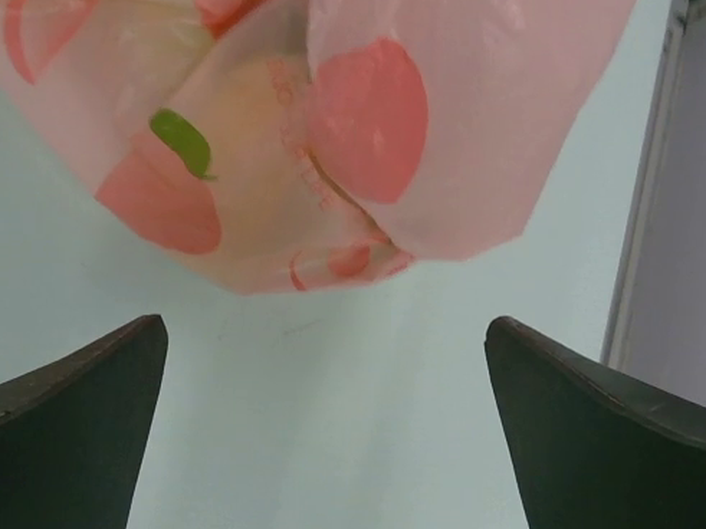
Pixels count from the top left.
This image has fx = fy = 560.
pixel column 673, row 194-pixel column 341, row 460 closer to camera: Pixel column 341, row 460.
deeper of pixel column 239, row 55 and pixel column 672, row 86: Pixel column 672, row 86.
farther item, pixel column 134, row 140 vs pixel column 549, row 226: Pixel column 549, row 226.
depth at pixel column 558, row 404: 11 centimetres.
